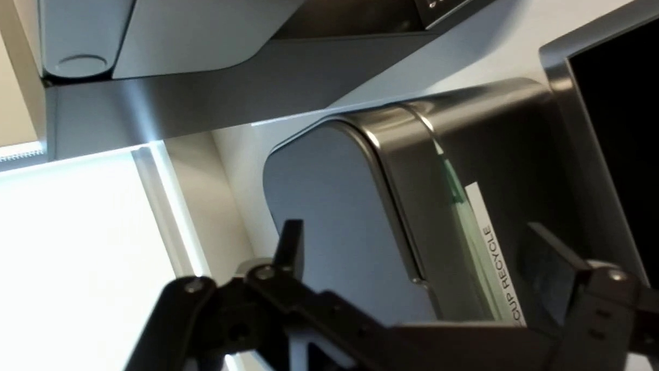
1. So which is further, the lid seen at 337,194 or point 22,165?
Point 22,165, I'd say.
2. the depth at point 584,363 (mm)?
It's 73 millimetres away.
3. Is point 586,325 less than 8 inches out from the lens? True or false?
True.
